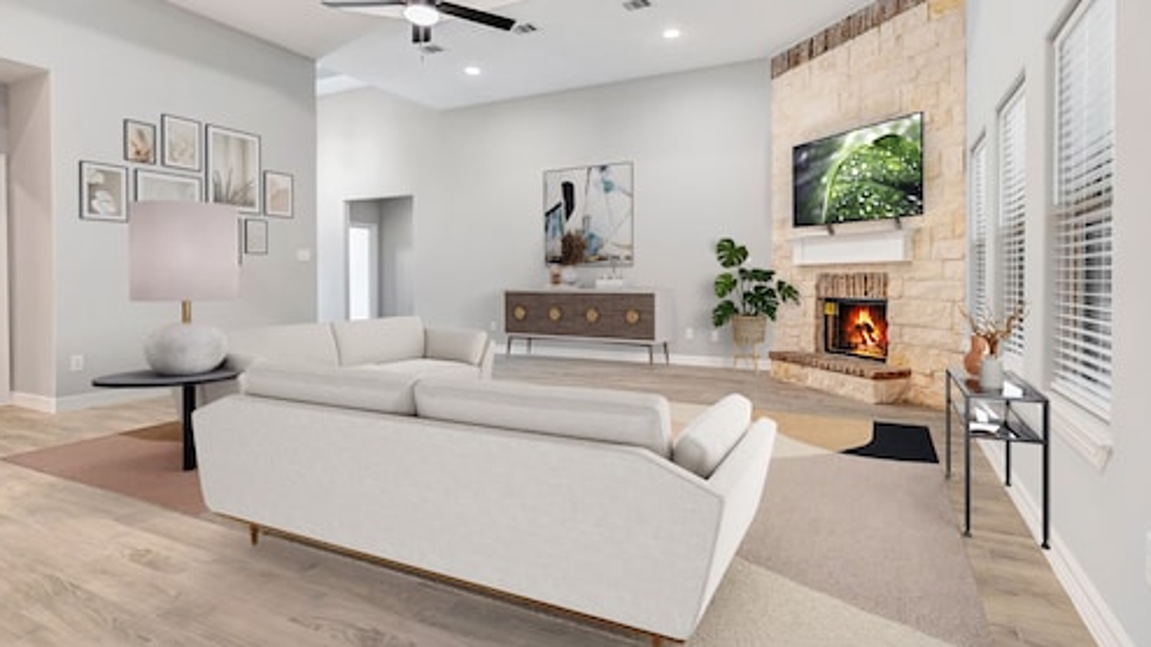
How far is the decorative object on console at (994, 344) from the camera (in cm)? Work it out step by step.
Endpoints: (994, 313), (994, 391)
Actual size ≈ 33.7 cm
Apparent size = 391 - 313 = 78 px
Focal length ≈ 650 px
Depth = focal length × actual size / apparent size = 650 × 33.7 / 78 = 280.8 cm
